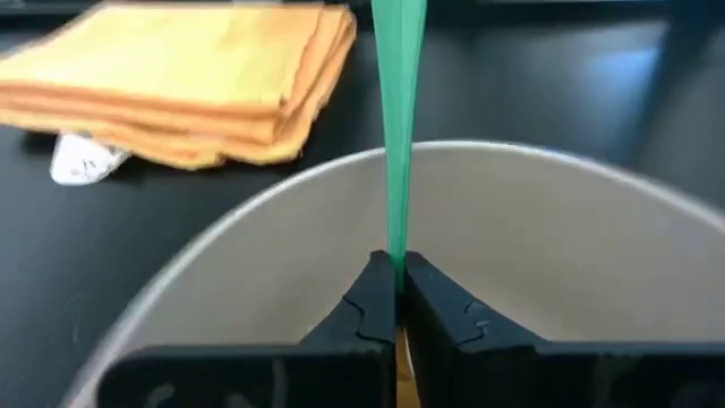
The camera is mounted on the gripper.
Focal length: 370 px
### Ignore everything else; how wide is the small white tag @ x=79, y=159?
Roughly 3.9cm

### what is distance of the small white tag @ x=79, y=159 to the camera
Roughly 22.6cm

